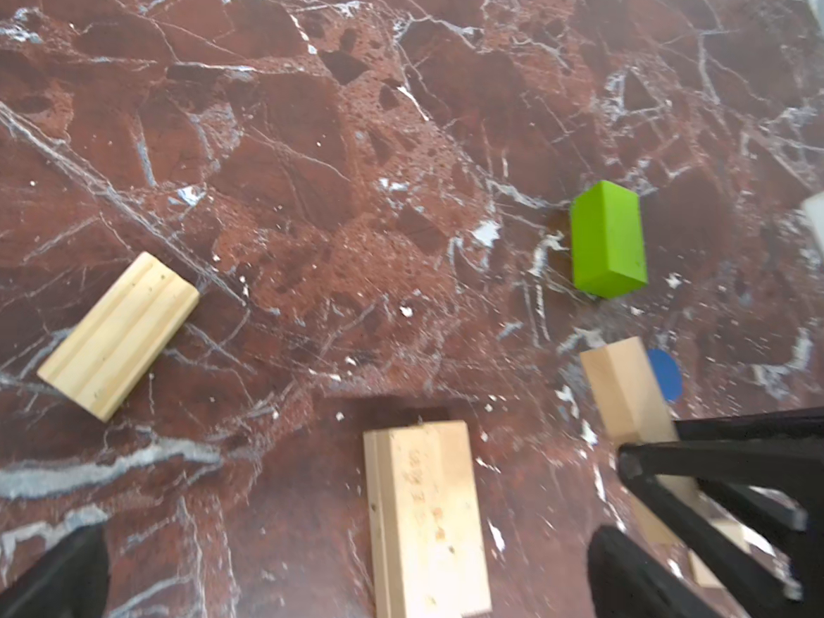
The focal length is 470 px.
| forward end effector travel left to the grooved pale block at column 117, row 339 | 10 centimeters |
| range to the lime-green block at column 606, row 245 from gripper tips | 26 centimeters |
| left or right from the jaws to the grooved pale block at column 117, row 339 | left |
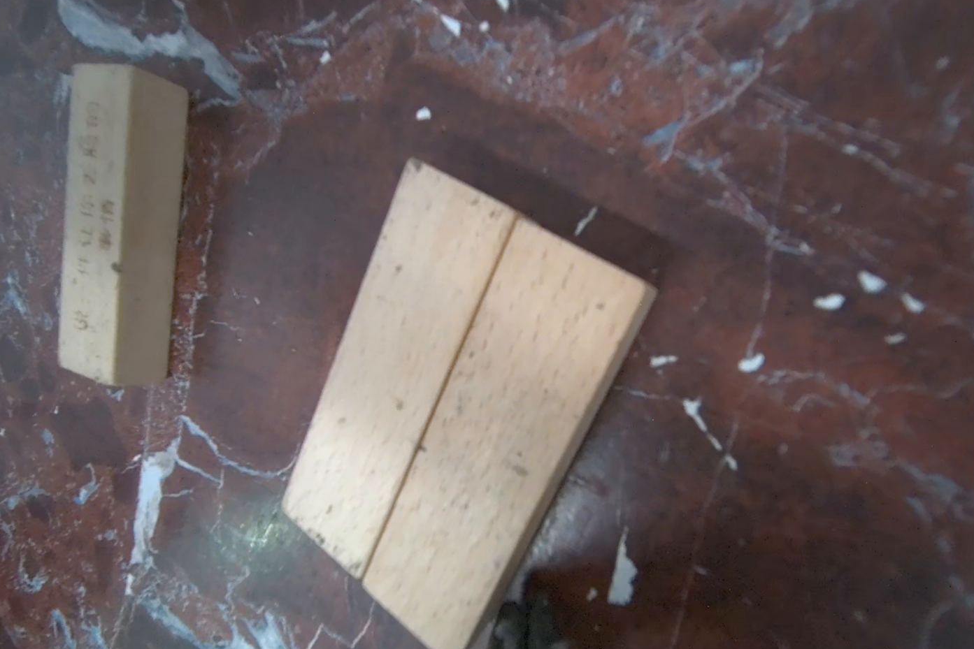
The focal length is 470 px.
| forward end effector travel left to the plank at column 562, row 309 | 1 centimeter |
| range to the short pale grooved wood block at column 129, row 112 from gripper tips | 14 centimeters |
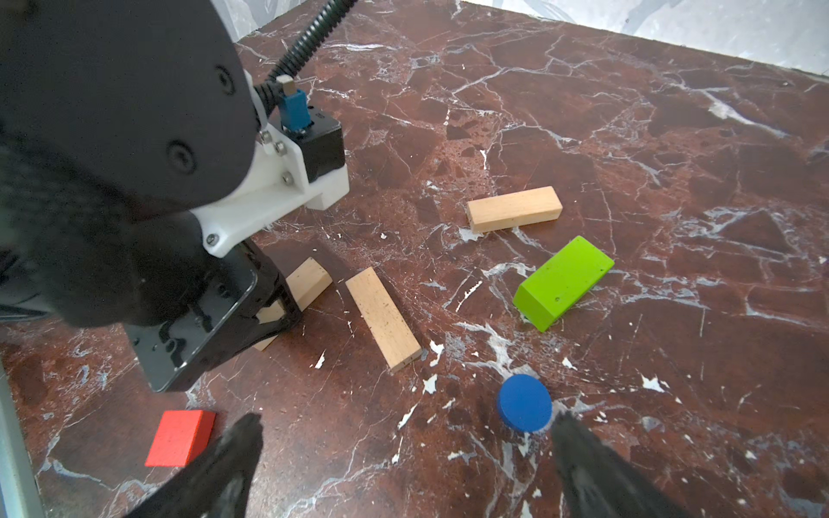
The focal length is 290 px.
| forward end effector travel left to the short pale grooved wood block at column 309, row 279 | 15 centimeters |
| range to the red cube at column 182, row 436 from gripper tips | 18 centimeters |
